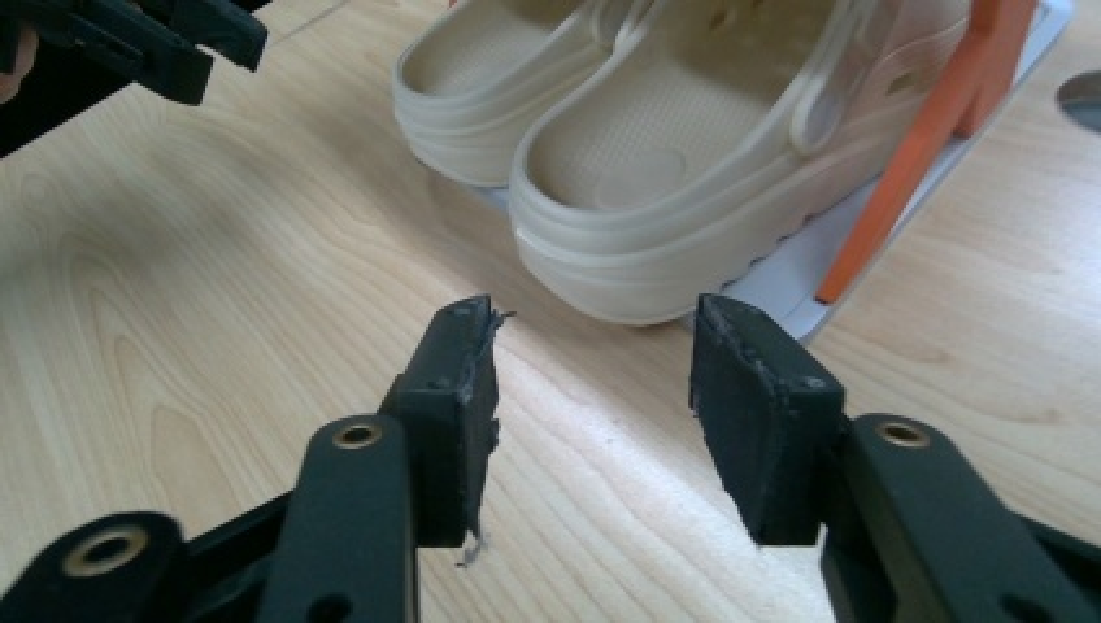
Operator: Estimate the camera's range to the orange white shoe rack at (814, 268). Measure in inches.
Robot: 8.4
